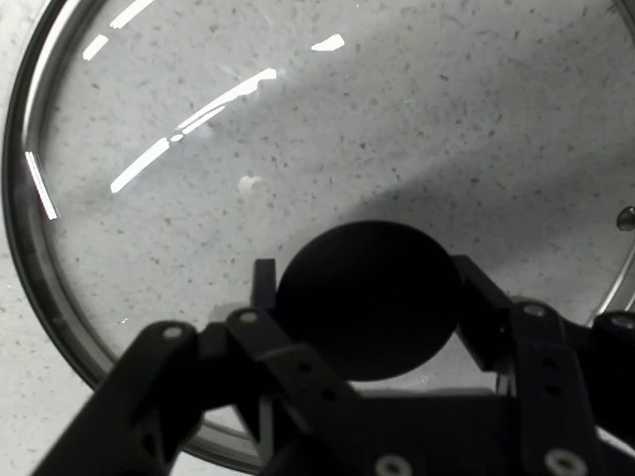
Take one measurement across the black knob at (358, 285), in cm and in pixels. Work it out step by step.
Real span ≈ 5.3 cm
Edge pixels: (306, 244), (439, 350)
Span in the image = √((439 - 306)² + (350 - 244)²) = 170 px
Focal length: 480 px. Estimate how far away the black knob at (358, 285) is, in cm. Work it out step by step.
Depth = focal length · real span / span in the image = 480 · 5.3 / 170 = 15.0 cm
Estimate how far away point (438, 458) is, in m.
0.077
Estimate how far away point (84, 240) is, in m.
0.215
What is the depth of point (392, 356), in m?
0.151
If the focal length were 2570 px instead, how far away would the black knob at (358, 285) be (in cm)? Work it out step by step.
Depth = focal length · real span / span in the image = 2570 · 5.3 / 170 = 80.1 cm
